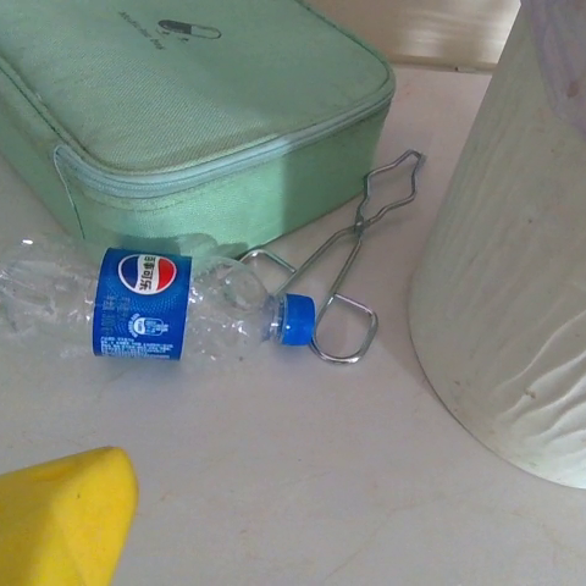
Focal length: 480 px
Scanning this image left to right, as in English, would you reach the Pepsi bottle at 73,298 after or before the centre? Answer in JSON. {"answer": "before"}
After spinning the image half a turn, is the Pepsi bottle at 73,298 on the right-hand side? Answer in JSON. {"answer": "yes"}
